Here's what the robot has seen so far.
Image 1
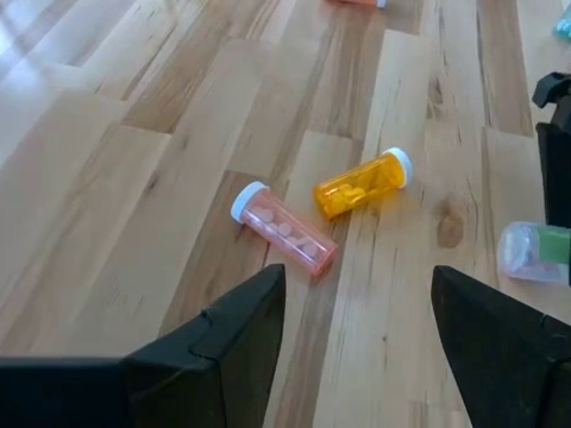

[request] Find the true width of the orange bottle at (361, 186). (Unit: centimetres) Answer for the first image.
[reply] 2.3
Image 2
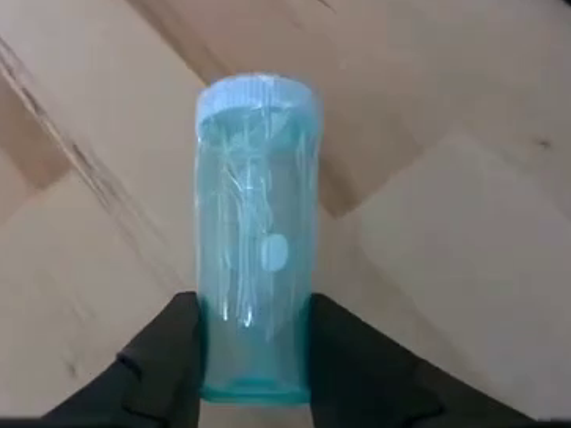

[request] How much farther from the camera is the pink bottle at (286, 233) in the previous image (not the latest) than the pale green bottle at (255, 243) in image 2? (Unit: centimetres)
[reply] 12.7
